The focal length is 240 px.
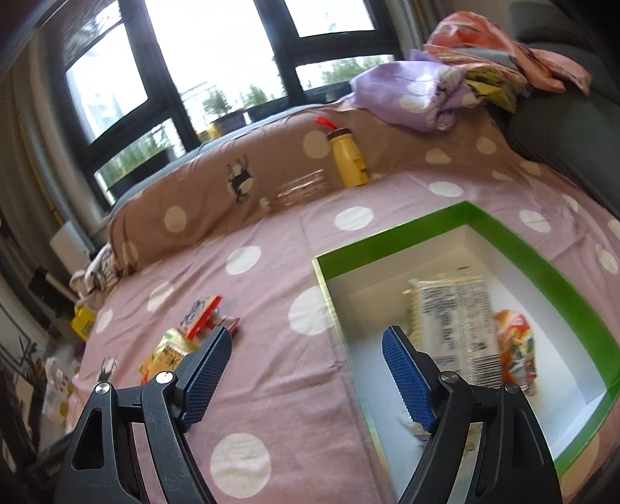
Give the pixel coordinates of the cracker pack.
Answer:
(453,314)

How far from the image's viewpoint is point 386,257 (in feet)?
0.830

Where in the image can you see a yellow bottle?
(349, 159)

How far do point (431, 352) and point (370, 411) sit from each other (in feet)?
0.285

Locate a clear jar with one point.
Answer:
(302, 190)

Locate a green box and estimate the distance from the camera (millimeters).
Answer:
(391, 240), 243 millimeters

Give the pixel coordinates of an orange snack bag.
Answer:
[515, 341]

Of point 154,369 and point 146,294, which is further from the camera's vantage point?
point 146,294

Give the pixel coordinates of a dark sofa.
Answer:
[558, 128]

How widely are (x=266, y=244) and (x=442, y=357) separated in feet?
1.155

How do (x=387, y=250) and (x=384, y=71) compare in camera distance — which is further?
(x=384, y=71)

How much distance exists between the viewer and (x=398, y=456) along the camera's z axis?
133 mm

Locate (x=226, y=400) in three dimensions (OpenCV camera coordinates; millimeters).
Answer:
(-88, 146, 218)

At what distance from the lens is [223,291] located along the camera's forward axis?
0.359 metres

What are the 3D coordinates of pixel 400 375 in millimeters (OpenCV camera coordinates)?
(39, 46, 87)

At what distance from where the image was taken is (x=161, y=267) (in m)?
0.495

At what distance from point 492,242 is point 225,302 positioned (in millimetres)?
363

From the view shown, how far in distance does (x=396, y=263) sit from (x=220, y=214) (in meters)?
0.446

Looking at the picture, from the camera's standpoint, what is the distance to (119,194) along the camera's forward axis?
1018 millimetres

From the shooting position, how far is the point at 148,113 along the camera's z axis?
0.793m

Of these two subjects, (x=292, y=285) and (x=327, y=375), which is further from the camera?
(x=292, y=285)

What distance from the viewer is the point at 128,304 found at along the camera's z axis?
41.9 cm

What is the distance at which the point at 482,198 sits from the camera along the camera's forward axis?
0.341m
